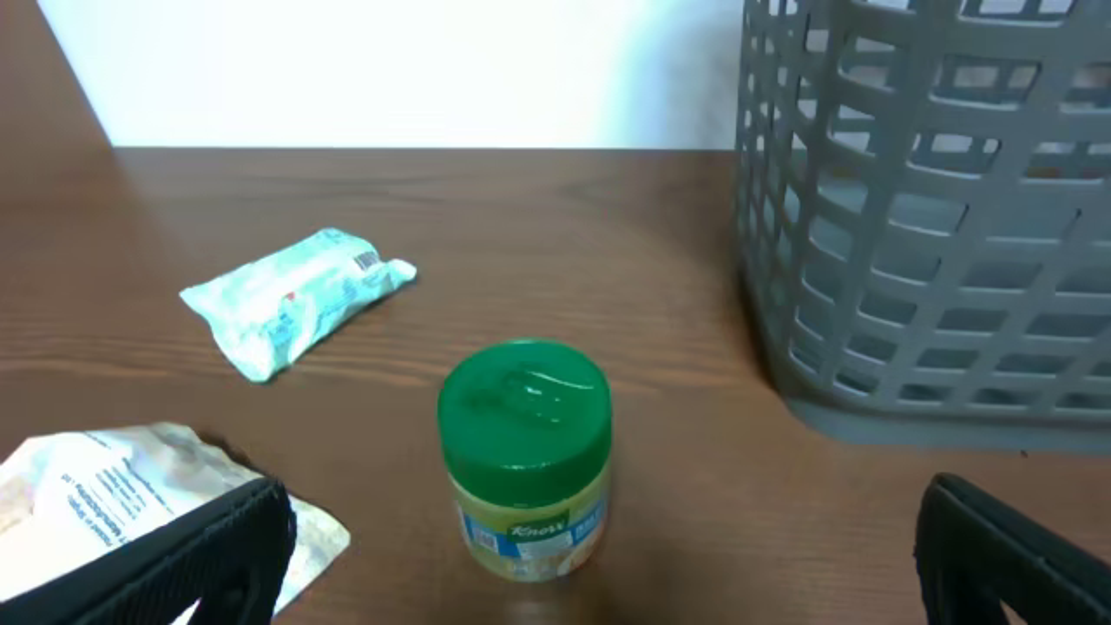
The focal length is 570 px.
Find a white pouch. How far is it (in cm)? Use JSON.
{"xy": [275, 304], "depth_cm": 34.0}
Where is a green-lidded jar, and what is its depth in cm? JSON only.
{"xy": [523, 410], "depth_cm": 20.7}
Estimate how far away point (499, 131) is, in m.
0.61
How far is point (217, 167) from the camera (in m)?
0.59
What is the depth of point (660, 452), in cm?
29.5
